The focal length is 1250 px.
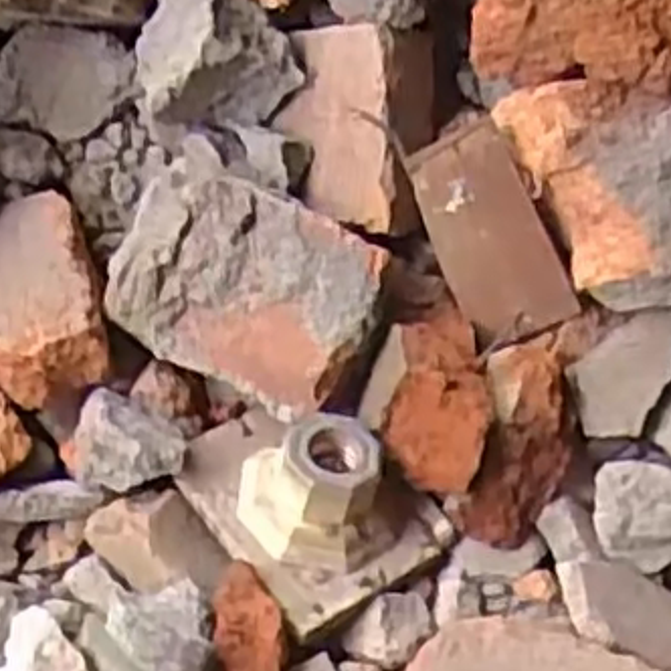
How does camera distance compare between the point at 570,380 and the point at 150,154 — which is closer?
the point at 570,380

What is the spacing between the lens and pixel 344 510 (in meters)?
0.653

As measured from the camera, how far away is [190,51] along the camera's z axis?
0.713 m

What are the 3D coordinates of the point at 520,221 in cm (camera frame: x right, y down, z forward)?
(10.1, -6.2, 69.9)

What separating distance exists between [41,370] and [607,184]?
0.321 m

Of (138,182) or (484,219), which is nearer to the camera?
(484,219)

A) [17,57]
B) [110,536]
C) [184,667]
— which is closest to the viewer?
[184,667]

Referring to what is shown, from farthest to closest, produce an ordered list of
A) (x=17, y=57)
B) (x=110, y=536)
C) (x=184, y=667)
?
(x=17, y=57) → (x=110, y=536) → (x=184, y=667)

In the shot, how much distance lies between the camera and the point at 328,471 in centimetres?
66.4

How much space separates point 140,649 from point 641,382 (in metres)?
0.308

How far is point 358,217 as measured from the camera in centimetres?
72.6

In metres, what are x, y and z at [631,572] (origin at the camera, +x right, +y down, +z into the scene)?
(0.159, 0.128, 0.672)

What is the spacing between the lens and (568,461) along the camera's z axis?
0.682m

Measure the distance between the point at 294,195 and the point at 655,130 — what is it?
0.664 feet

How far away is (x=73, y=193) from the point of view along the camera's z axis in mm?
766

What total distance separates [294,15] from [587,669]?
400 mm

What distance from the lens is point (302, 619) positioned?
0.637 metres

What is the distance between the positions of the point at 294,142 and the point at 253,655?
0.295 meters

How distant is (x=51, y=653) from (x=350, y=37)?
0.378m

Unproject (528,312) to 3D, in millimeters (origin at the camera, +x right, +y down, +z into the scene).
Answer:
(109, -12, 714)

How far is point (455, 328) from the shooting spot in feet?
2.332

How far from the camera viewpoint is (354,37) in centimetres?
72.1
